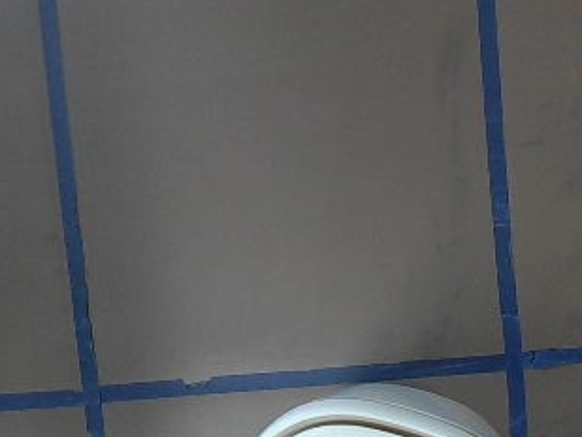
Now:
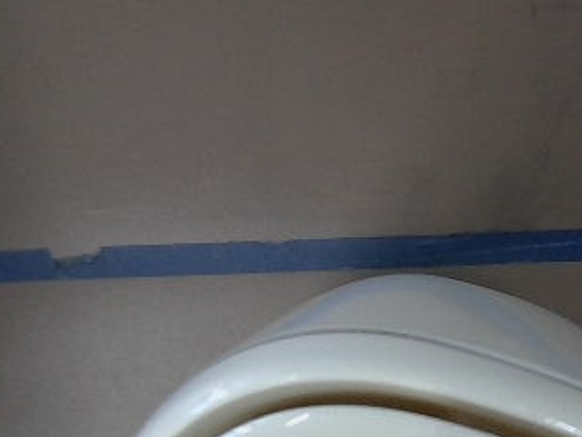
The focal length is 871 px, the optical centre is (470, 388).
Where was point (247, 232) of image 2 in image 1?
[291, 366]
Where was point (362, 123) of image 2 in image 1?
[352, 306]
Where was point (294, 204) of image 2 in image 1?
[316, 350]
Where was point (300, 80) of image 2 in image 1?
[319, 286]
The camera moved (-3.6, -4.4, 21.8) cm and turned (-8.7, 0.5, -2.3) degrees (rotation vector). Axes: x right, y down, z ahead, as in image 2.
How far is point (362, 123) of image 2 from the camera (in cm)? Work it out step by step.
In image 1: (352, 306)
Lens distortion: small
Corrected for the turn = (352, 306) rotated by (8.7, -0.5, 2.3) degrees = (347, 164)
Parallax in y = 164 − 123 = 41 px
Pixels from centre = 164 − 388 = -224 px
Depth = (focal length × move down − pixels from centre × move ahead) / parallax = (871 × (-4.4) − (-224) × 21.8) / 41 = (-3832.4 − (-4883.2)) / 41 = 1050.8 / 41 = 25.6 cm
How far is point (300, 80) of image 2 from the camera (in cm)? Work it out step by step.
In image 1: (319, 286)
Lens distortion: small
Corrected for the turn = (319, 286) rotated by (8.7, -0.5, 2.3) degrees = (313, 142)
Parallax in y = 142 − 80 = 62 px
Pixels from centre = 142 − 388 = -246 px
Depth = (focal length × move down − pixels from centre × move ahead) / parallax = (871 × (-4.4) − (-246) × 21.8) / 62 = (-3832.4 − (-5362.8)) / 62 = 1530.4 / 62 = 24.7 cm
